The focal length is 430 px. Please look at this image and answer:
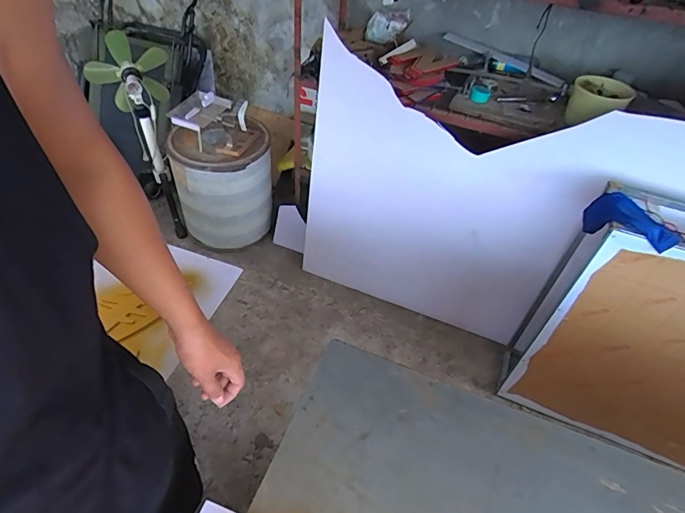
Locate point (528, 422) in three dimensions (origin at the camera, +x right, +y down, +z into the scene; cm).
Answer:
(28.1, 25.2, 65.8)

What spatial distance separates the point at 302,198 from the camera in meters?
1.819

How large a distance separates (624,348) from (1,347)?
4.591 ft

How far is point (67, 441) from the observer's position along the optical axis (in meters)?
0.290

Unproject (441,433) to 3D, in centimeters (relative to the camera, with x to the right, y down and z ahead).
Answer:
(14.5, 26.1, 63.5)

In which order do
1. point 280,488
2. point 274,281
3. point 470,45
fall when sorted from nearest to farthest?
point 280,488 → point 470,45 → point 274,281

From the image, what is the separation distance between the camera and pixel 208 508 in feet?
1.757

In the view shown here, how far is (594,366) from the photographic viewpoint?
4.220 feet

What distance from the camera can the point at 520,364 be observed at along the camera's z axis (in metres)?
1.374

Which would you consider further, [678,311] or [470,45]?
[470,45]

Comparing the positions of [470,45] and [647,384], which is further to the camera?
[470,45]

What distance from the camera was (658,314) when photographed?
110.7 centimetres

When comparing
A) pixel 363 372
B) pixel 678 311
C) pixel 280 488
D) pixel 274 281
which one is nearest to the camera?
pixel 280 488

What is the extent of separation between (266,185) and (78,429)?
159.5cm

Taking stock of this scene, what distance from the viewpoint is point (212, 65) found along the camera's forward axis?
2.080 meters

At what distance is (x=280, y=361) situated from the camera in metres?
1.541

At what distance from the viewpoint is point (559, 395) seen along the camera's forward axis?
4.571 feet

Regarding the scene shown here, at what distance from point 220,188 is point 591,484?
1.441m

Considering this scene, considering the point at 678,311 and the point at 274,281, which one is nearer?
the point at 678,311

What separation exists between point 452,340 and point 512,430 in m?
0.994

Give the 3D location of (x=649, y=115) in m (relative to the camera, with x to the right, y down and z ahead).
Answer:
(0.719, -0.331, 1.024)

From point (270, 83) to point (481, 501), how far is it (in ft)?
6.372

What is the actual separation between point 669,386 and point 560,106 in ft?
2.902
